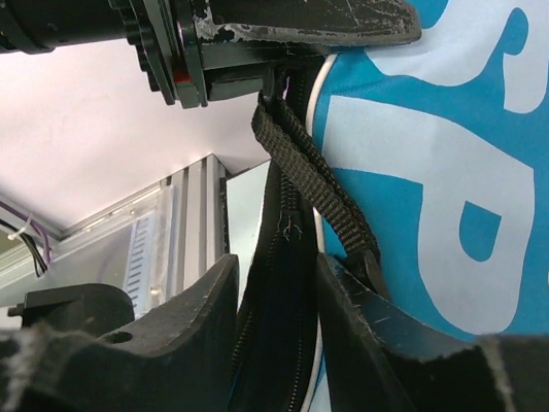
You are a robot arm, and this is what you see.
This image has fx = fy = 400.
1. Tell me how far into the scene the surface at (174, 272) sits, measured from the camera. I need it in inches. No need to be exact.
Roughly 18 inches.
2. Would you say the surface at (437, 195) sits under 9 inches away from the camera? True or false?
True.
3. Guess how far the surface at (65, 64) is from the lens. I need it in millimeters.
Roughly 442 millimeters.
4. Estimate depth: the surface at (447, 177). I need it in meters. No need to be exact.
Roughly 0.15 meters.
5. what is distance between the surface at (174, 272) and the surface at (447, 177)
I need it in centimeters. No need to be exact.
Roughly 35 centimeters.
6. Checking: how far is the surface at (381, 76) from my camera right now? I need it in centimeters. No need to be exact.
Roughly 15 centimeters.
